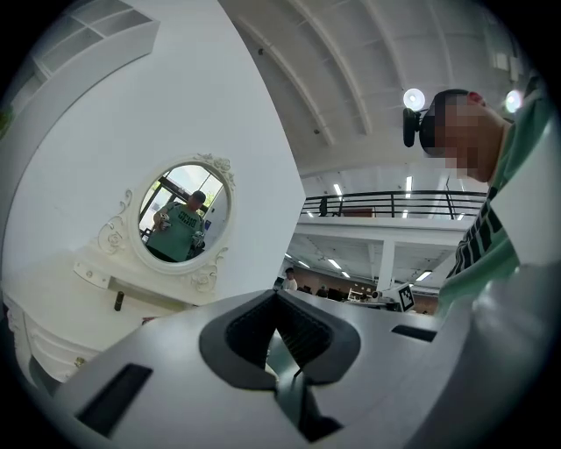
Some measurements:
distance camera to the point at (400, 234) - 2.11 meters
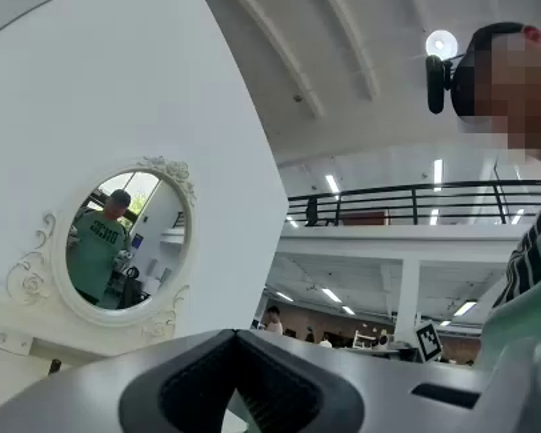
distance camera to the point at (341, 72) - 4.00 meters
